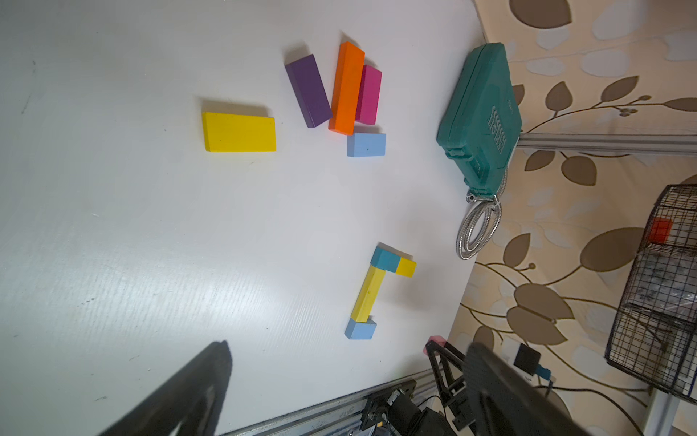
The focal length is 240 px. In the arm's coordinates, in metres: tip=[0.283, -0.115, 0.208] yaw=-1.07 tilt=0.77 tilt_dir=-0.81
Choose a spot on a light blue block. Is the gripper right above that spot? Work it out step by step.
Light blue block: pixel (366, 144)
Spot straight below the gripper: (208, 228)
Error right in the picture ≈ 0.190 m
Error up in the picture ≈ 0.069 m
Picture right, in the arm's axes = (cos(yaw), sin(yaw)) = (cos(-1.07), sin(-1.07)) = (0.480, -0.877)
Picture up, in the arm's axes = (-sin(yaw), cos(yaw)) = (0.877, 0.480)
Move = error right × picture right + error up × picture up = 0.190 × (0.480, -0.877) + 0.069 × (0.877, 0.480) = (0.152, -0.134) m
Goal = tip + move = (0.283, -0.115) + (0.152, -0.134) = (0.435, -0.249) m
Length of the move = √(0.152² + (-0.134)²) = 0.203 m
Lined up (within 0.02 m)? 0.203 ≥ 0.02, so no
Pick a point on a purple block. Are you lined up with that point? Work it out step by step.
Purple block: pixel (303, 73)
Spot straight below the gripper: (208, 228)
Error right in the picture ≈ 0.101 m
Error up in the picture ≈ 0.135 m
Picture right, in the arm's axes = (cos(yaw), sin(yaw)) = (cos(-1.07), sin(-1.07)) = (0.480, -0.877)
Picture up, in the arm's axes = (-sin(yaw), cos(yaw)) = (0.877, 0.480)
Move = error right × picture right + error up × picture up = 0.101 × (0.480, -0.877) + 0.135 × (0.877, 0.480) = (0.167, -0.024) m
Goal = tip + move = (0.283, -0.115) + (0.167, -0.024) = (0.450, -0.139) m
Length of the move = √(0.167² + (-0.024)²) = 0.169 m
Lined up (within 0.02 m)? 0.169 ≥ 0.02, so no
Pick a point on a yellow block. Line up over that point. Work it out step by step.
Yellow block: pixel (231, 132)
Spot straight below the gripper: (208, 228)
Error right in the picture ≈ 0.025 m
Error up in the picture ≈ 0.081 m
Picture right, in the arm's axes = (cos(yaw), sin(yaw)) = (cos(-1.07), sin(-1.07)) = (0.480, -0.877)
Picture up, in the arm's axes = (-sin(yaw), cos(yaw)) = (0.877, 0.480)
Move = error right × picture right + error up × picture up = 0.025 × (0.480, -0.877) + 0.081 × (0.877, 0.480) = (0.083, 0.017) m
Goal = tip + move = (0.283, -0.115) + (0.083, 0.017) = (0.366, -0.098) m
Length of the move = √(0.083² + 0.017²) = 0.085 m
Already lined up (within 0.02 m)? 0.085 ≥ 0.02, so no
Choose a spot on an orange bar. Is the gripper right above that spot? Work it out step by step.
Orange bar: pixel (352, 56)
Spot straight below the gripper: (208, 228)
Error right in the picture ≈ 0.163 m
Error up in the picture ≈ 0.159 m
Picture right, in the arm's axes = (cos(yaw), sin(yaw)) = (cos(-1.07), sin(-1.07)) = (0.480, -0.877)
Picture up, in the arm's axes = (-sin(yaw), cos(yaw)) = (0.877, 0.480)
Move = error right × picture right + error up × picture up = 0.163 × (0.480, -0.877) + 0.159 × (0.877, 0.480) = (0.218, -0.067) m
Goal = tip + move = (0.283, -0.115) + (0.218, -0.067) = (0.501, -0.182) m
Length of the move = √(0.218² + (-0.067)²) = 0.228 m
Lined up (within 0.02 m)? 0.228 ≥ 0.02, so no
